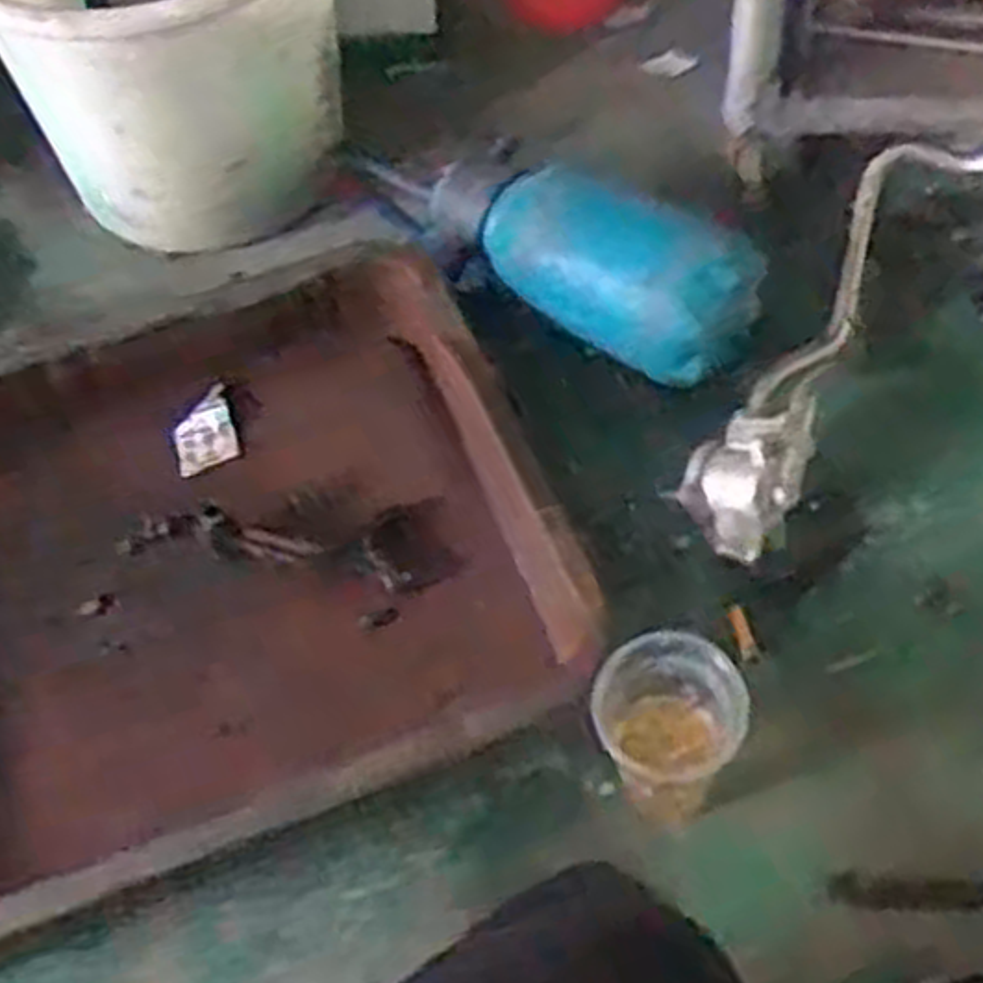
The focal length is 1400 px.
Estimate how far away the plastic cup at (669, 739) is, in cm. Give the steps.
Edge pixels: (669, 629), (669, 824)
Real span: about 12.4 cm
Apparent span = 824 - 629 = 195 px
Distance = focal length * real span / apparent span = 1400 * 12.4 / 195 = 89.0 cm
